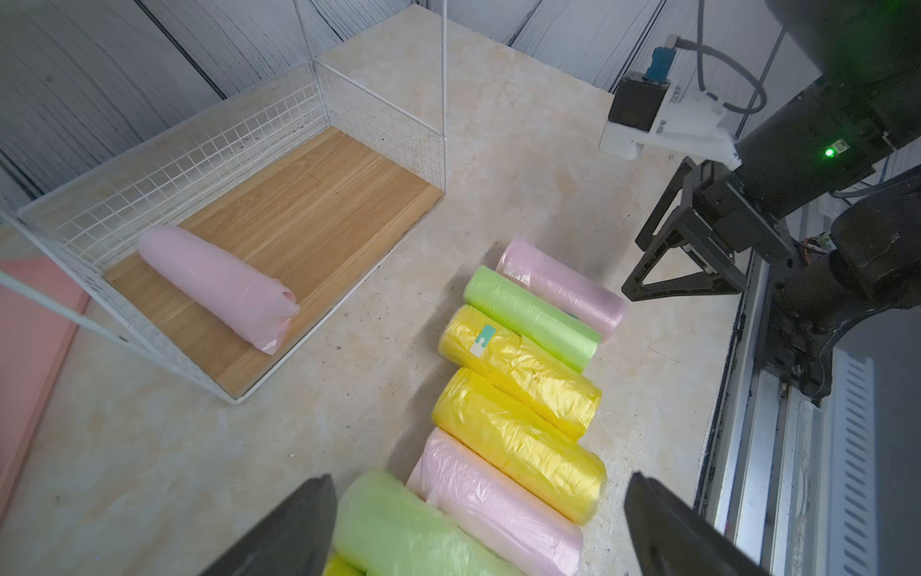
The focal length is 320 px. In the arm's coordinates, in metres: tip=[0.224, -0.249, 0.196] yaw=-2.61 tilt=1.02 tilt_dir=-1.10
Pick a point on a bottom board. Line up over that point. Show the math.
Bottom board: at (314, 219)
Where the gripper would land: (451, 503)
Offset right in the image ≈ -0.155 m
Offset up in the image ≈ 0.253 m
Image right, in the arm's axes = (cos(yaw), sin(yaw)) = (cos(-2.61), sin(-2.61)) = (-0.862, -0.507)
Image up, in the arm's axes = (-sin(yaw), cos(yaw)) = (0.507, -0.862)
Move = offset right · image right + offset up · image up = -0.155 · (-0.862, -0.507) + 0.253 · (0.507, -0.862) = (0.262, -0.140) m
Target = tip + move = (0.224, -0.249) + (0.262, -0.140) = (0.486, -0.389) m
Distance to move = √(0.262² + (-0.140)²) = 0.297 m
Lined up before the move (within 0.02 m)? 0.297 ≥ 0.02, so no
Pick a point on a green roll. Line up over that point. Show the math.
Green roll: at (494, 294)
Where the gripper would land: (451, 503)
Offset right in the image ≈ 0.035 m
Offset up in the image ≈ 0.152 m
Image right, in the arm's axes = (cos(yaw), sin(yaw)) = (cos(-2.61), sin(-2.61)) = (-0.862, -0.507)
Image up, in the arm's axes = (-sin(yaw), cos(yaw)) = (0.507, -0.862)
Move = offset right · image right + offset up · image up = 0.035 · (-0.862, -0.507) + 0.152 · (0.507, -0.862) = (0.047, -0.149) m
Target = tip + move = (0.224, -0.249) + (0.047, -0.149) = (0.271, -0.398) m
Distance to move = √(0.047² + (-0.149)²) = 0.156 m
Lined up before the move (within 0.02 m)? 0.156 ≥ 0.02, so no
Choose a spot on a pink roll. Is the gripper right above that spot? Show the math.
Pink roll: at (247, 298)
Where the gripper would land: (451, 503)
Offset right in the image ≈ -0.167 m
Offset up in the image ≈ 0.133 m
Image right, in the arm's axes = (cos(yaw), sin(yaw)) = (cos(-2.61), sin(-2.61)) = (-0.862, -0.507)
Image up, in the arm's axes = (-sin(yaw), cos(yaw)) = (0.507, -0.862)
Move = offset right · image right + offset up · image up = -0.167 · (-0.862, -0.507) + 0.133 · (0.507, -0.862) = (0.211, -0.030) m
Target = tip + move = (0.224, -0.249) + (0.211, -0.030) = (0.435, -0.279) m
Distance to move = √(0.211² + (-0.030)²) = 0.213 m
Lined up (within 0.02 m)? 0.213 ≥ 0.02, so no
